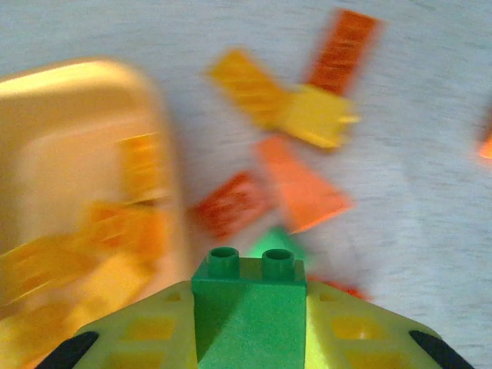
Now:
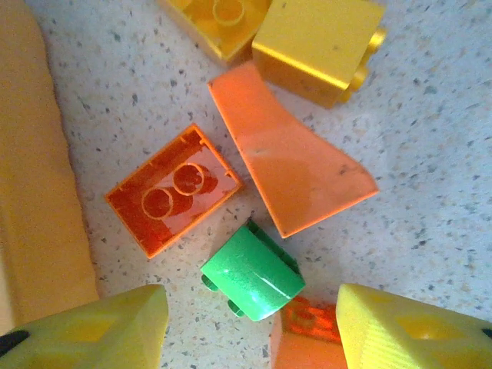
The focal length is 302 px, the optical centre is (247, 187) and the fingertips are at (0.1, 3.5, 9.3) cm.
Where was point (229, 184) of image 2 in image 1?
[265, 205]
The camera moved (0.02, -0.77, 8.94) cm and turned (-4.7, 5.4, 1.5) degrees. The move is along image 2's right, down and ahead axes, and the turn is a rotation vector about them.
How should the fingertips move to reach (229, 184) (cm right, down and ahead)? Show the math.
Same point in image 1: (265, 205)
Lens distortion: small
With the camera's turn undone = (265, 205) rotated by (4.7, -5.4, -1.5) degrees = (237, 180)
Shift in x = 237 − 229 = 8 px, too small to triangulate
Depth by eye ≈ 13.3 cm
Right of the camera = (x − centre x) × depth / focal length = (229 − 247) × 13.3 / 302 = -0.8 cm
Down from the camera = (y − centre y) × depth / focal length = (184 − 187) × 13.3 / 302 = -0.1 cm
Offset = (right, down, depth) − fingertips = (-0.8, -0.1, 13.3) − (0.1, 3.5, 9.3) = (-0.9, -3.6, 4.0) cm
If I closed now, would that point be between the fingertips? no
